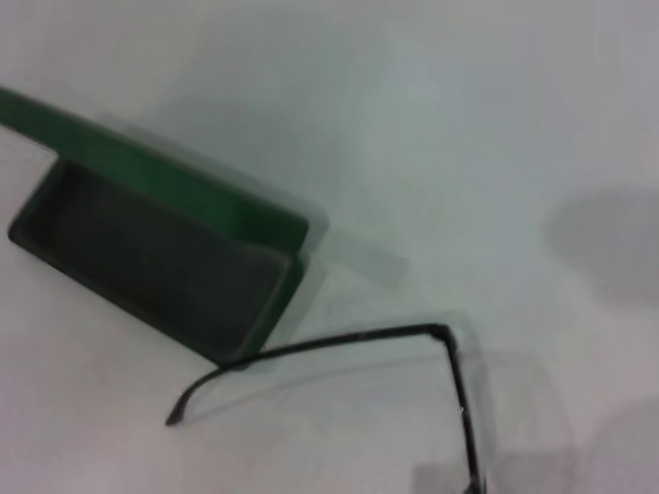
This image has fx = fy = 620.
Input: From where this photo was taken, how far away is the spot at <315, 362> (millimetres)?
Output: 308 millimetres
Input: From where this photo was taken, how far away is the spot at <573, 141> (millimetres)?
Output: 317 millimetres
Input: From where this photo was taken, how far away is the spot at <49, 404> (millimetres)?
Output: 332 millimetres
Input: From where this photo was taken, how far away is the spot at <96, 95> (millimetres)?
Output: 404 millimetres
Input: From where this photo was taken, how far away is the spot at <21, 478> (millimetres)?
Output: 321 millimetres
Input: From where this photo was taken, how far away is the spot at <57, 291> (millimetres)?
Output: 357 millimetres
